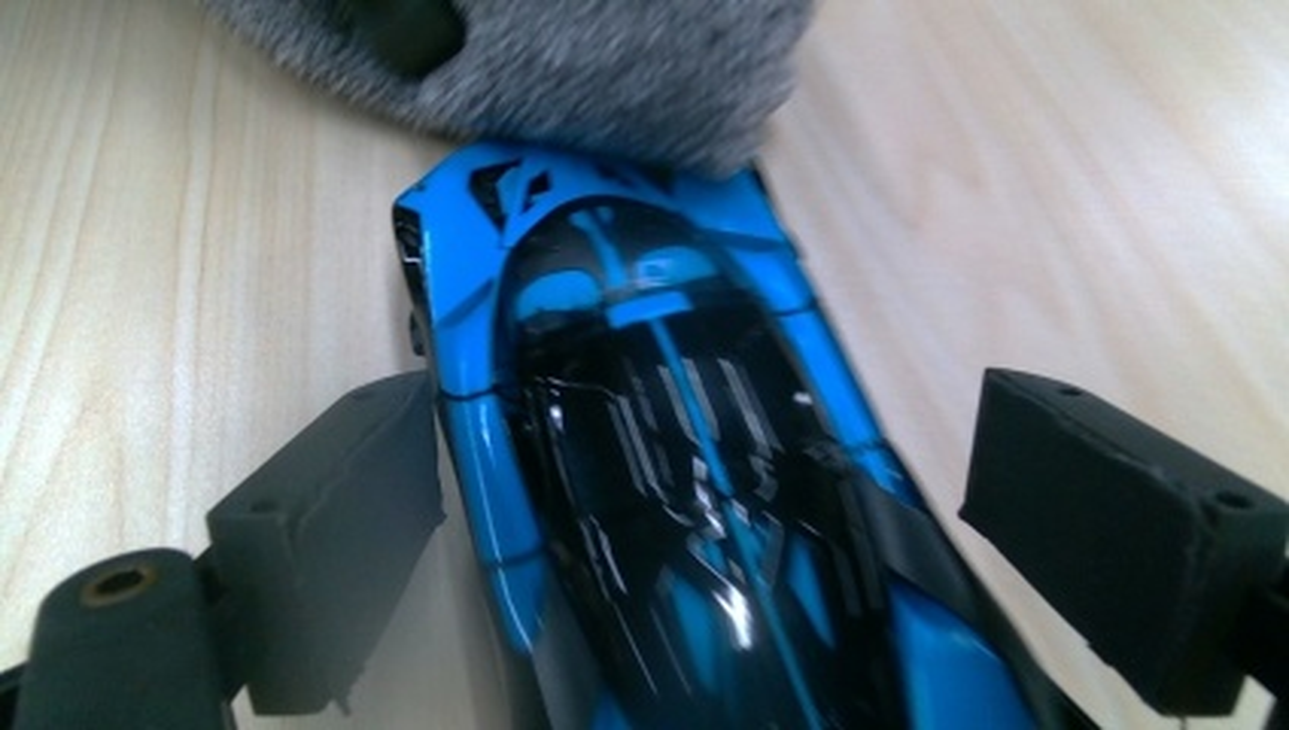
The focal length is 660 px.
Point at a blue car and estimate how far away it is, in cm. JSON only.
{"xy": [737, 588], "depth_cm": 8.5}
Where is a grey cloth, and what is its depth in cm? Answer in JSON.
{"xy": [642, 80], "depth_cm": 11.4}
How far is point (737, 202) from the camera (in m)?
0.122
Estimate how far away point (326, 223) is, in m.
0.141
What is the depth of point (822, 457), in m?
0.094
